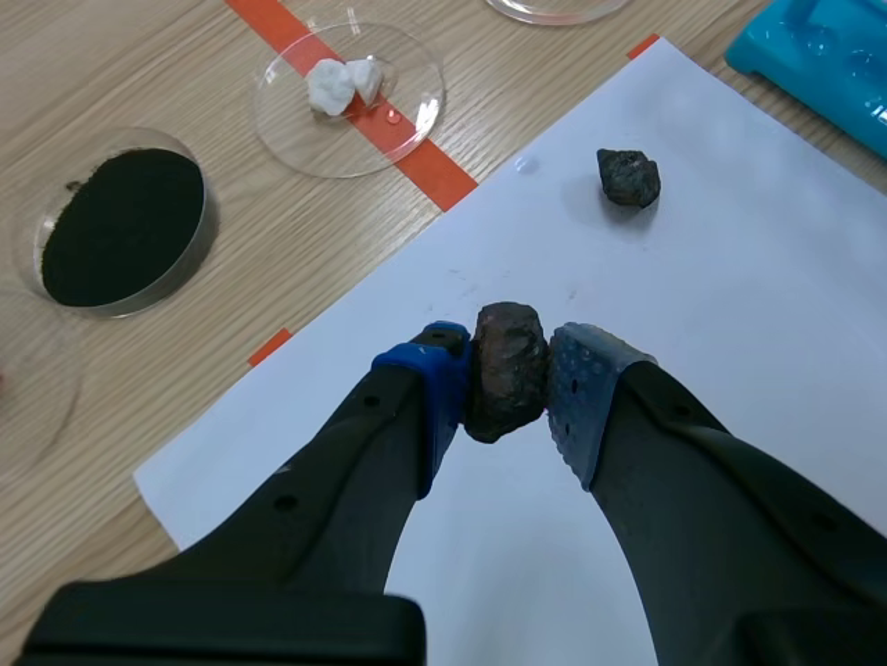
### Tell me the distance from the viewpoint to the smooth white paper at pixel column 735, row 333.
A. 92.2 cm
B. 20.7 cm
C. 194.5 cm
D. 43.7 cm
B.

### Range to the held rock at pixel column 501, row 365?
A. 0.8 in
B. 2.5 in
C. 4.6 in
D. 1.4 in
C.

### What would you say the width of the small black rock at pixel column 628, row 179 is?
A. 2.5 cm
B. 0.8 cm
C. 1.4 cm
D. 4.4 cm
A.

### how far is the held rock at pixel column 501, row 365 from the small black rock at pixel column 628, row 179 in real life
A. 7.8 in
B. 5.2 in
B.

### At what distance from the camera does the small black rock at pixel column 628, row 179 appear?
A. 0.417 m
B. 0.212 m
B.

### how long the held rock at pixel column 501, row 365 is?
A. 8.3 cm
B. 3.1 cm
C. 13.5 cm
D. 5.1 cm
B.

